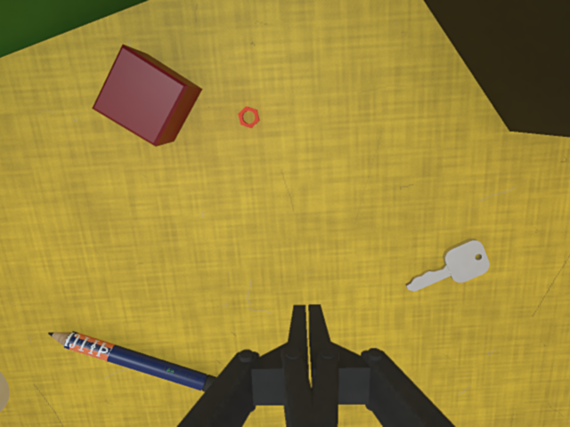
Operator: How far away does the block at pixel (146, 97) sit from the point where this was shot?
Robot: 16.3 cm.
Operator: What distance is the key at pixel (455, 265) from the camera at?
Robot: 21.2 cm.
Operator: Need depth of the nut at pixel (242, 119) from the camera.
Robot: 19.1 cm.
